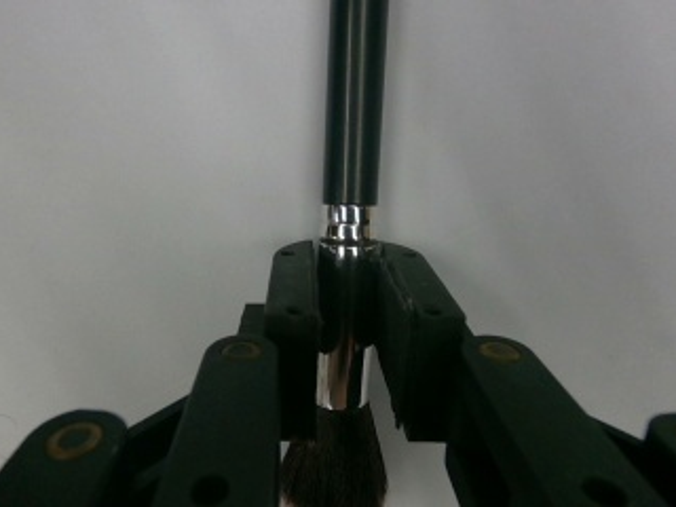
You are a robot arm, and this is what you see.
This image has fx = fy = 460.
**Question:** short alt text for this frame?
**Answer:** Gripper holding a makeup brush

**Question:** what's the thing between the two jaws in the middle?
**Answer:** A brush with a shiny metal ferrule

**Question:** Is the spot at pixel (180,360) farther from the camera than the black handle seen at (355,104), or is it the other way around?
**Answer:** spot at pixel (180,360)

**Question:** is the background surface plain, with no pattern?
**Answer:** Yes, plain grey

